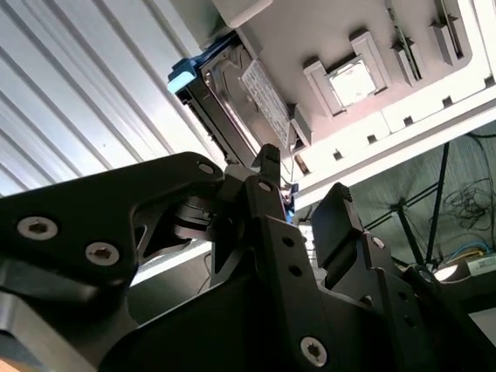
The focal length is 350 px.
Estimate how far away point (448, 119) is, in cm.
35.0
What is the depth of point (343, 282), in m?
0.115
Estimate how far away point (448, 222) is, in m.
1.407
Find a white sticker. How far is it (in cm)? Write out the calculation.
Pixel: (255, 79)
Edge pixels: (248, 67), (288, 134)
Apparent size = sqrt((288 - 248)**2 + (134 - 67)**2) = 78 px
Real size ~ 6.1 cm
Distance = focal length * real size / apparent size = 350 * 6.1 / 78 = 27.4 cm
